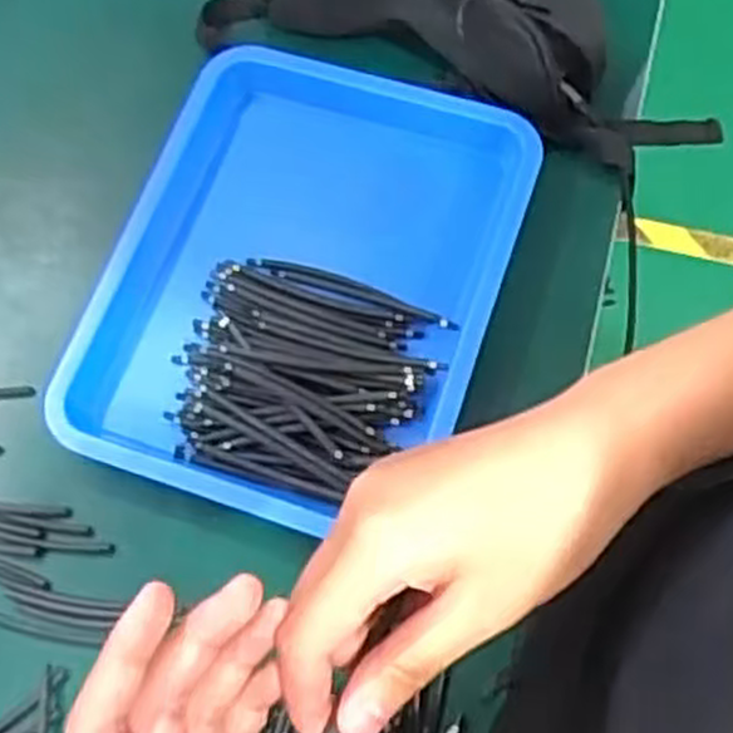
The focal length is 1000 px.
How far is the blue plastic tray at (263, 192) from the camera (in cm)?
71.5
